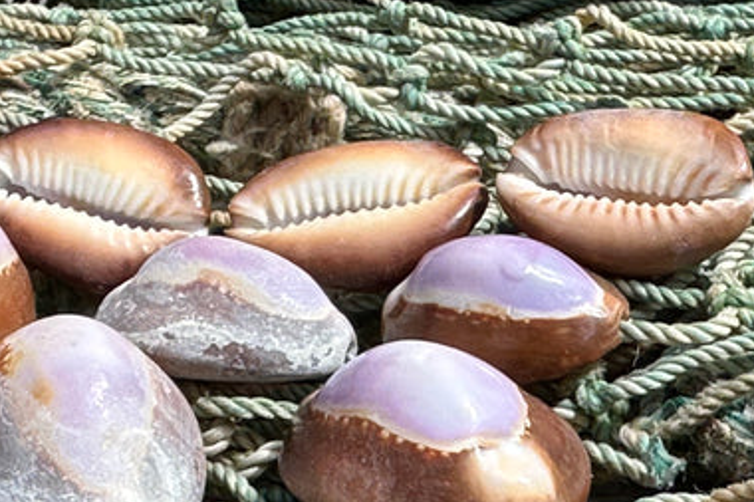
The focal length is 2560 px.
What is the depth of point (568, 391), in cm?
61.0
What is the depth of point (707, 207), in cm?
61.9
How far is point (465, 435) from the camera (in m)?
0.56
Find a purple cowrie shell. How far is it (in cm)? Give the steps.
Pixel: (433, 451)
Endpoints: (294, 427), (588, 479)
Size in the image = sqrt((588 - 294)**2 + (479 - 427)**2) = 299 px
Physical size ~ 6.6 cm
Distance from the camera = focal length * physical size / size in the image = 2560 * 6.6 / 299 = 56.5 cm
